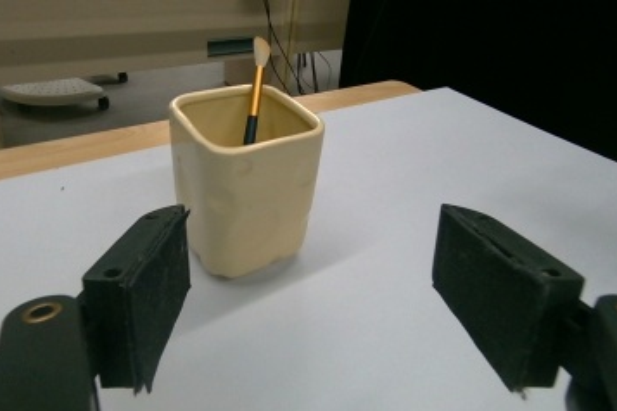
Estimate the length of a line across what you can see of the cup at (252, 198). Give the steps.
Actual size: about 13.2 cm
Opposite edges: (243, 85), (259, 269)
Apparent size = sqrt((259 - 243)^2 + (269 - 85)^2) = 185 px
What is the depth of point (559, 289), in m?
0.07
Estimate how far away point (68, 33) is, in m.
1.18
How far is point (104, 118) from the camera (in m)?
1.70
